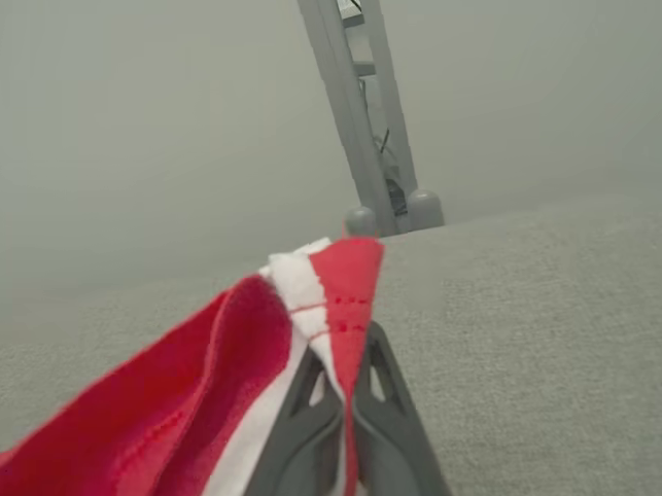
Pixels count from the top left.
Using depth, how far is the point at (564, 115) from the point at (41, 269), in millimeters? 680 millimeters
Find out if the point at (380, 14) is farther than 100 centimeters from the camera no
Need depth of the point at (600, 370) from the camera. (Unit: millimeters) I'd estimate 180 millimeters.
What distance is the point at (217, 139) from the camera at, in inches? About 23.0 inches.
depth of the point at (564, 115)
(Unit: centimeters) It's about 54.1 centimeters away.
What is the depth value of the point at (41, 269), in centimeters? Around 69.9 centimeters.
